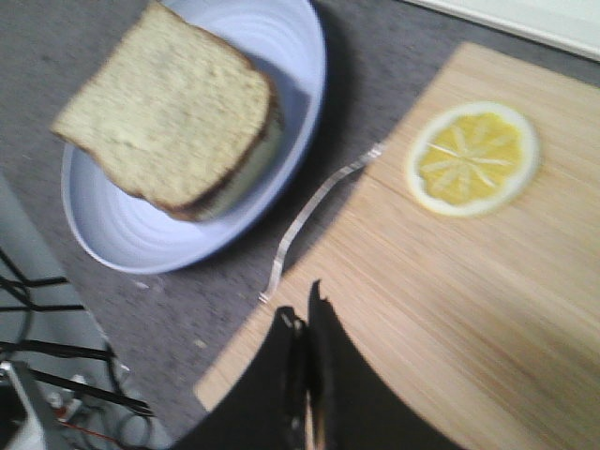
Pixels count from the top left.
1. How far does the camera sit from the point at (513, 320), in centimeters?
It's 19.3 cm away.
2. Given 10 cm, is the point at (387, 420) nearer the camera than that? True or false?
True.
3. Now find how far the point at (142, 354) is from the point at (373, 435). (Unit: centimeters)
The distance is about 27.2 cm.
